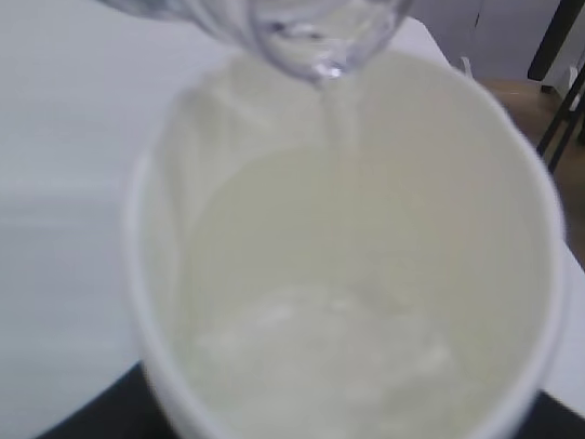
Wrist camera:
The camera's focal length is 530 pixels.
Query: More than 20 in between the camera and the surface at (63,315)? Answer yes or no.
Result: no
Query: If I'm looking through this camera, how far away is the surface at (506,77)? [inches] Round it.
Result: 61 in
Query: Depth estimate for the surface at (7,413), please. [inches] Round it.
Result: 7 in
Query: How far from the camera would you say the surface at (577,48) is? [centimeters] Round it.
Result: 148 cm
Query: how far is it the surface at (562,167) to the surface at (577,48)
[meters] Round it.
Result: 0.36 m
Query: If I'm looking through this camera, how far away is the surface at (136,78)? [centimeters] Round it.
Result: 36 cm
